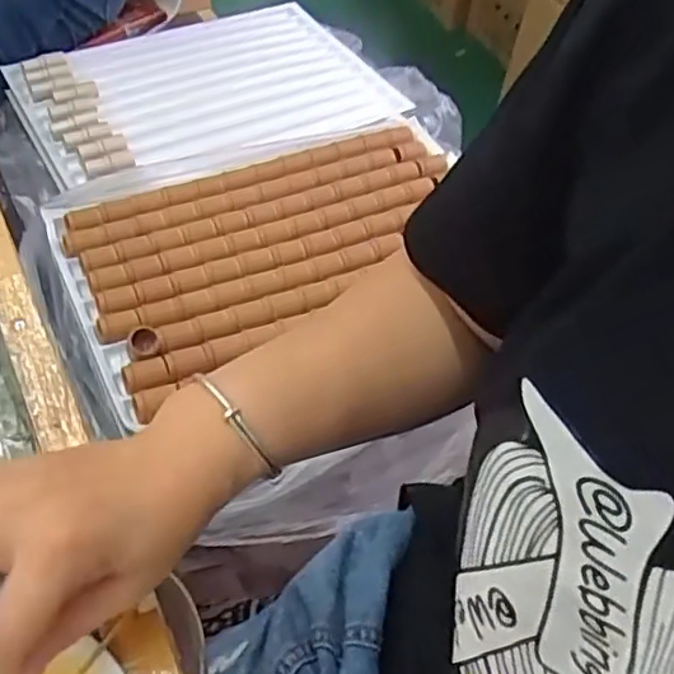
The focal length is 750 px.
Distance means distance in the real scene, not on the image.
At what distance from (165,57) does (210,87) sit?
3.85 inches

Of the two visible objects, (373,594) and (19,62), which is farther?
(19,62)

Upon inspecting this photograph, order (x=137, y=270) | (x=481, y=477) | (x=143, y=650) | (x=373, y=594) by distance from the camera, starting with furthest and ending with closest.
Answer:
(x=137, y=270) > (x=373, y=594) > (x=143, y=650) > (x=481, y=477)

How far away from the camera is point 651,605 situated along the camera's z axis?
23.3cm

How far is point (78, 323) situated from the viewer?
2.181ft

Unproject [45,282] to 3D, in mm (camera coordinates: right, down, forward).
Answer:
(-285, -53, 703)

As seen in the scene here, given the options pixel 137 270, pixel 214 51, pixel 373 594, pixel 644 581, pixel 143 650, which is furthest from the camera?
pixel 214 51

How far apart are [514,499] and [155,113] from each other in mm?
792

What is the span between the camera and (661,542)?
0.753ft

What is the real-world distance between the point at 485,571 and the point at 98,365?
1.440 feet

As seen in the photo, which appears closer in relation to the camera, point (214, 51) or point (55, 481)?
point (55, 481)

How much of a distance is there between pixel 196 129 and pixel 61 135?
16.3 cm

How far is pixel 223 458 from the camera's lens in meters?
0.337

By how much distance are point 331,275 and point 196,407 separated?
1.234 ft

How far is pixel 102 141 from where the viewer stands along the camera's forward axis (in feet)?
2.788

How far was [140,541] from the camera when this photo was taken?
0.301 m

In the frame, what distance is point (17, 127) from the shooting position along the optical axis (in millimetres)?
963

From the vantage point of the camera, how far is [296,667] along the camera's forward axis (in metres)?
0.431

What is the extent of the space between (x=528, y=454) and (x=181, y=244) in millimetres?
520

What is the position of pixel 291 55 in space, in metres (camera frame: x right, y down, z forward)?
(-0.065, -0.394, 1.031)

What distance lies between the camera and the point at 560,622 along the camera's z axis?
262 millimetres

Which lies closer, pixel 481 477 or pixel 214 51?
pixel 481 477

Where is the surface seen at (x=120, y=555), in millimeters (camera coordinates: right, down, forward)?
(-87, 86, 296)
